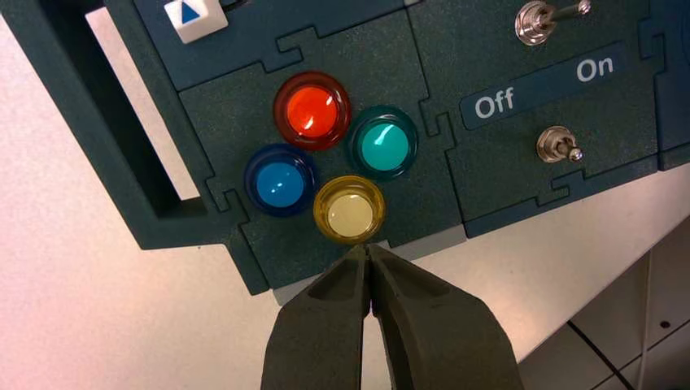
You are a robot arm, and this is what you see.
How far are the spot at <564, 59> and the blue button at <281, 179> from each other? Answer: About 134 mm apart.
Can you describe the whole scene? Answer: A dark panel made of interlocking pieces rests on a pale surface, with a cluster of red, green, blue and yellow round buttons near its middle. To the right are two metal toggle switches with a label reading Off and On between them, and a white piece with a blue triangle is near the top. The dark fingers of a gripper reach in from the bottom, with their tips close to the yellow button.
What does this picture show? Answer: A dark gripper is positioned over a dark control panel with round colored buttons and metal toggle switches.
